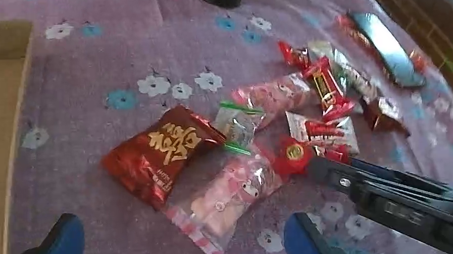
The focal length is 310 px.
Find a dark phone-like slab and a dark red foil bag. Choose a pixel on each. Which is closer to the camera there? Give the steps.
Dark phone-like slab: pixel (388, 50), depth ≈ 37.7 cm
Dark red foil bag: pixel (160, 156), depth ≈ 19.7 cm
Compare the depths: 19.7 < 37.7
Closer to the camera: dark red foil bag
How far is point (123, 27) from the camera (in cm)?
28.8
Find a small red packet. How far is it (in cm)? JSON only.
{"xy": [292, 159], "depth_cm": 22.2}
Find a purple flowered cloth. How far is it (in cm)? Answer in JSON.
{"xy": [117, 15], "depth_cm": 29.8}
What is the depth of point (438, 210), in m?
0.115
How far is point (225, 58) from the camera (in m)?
0.293
